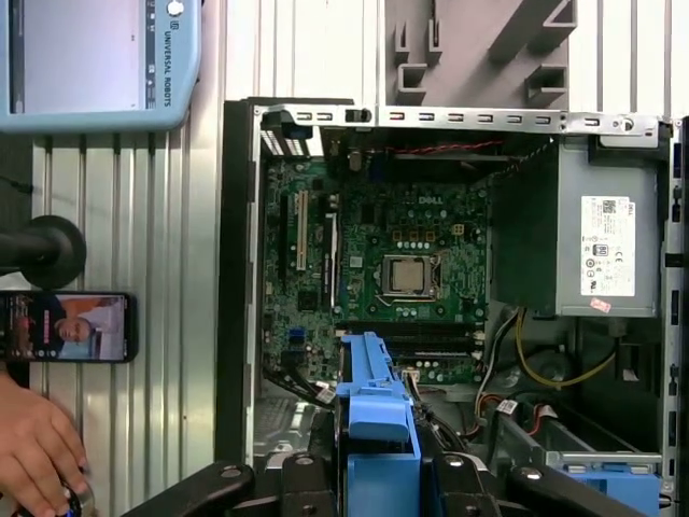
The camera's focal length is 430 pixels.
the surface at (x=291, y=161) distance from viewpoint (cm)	46.8
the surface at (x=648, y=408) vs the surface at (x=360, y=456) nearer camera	surface at (x=360, y=456)
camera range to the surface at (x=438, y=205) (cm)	46.9
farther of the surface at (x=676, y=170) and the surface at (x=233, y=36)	surface at (x=233, y=36)
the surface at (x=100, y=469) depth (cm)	48.3
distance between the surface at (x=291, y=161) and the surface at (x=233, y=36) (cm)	16.4
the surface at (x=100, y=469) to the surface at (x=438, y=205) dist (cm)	48.7
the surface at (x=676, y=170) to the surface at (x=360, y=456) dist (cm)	33.9
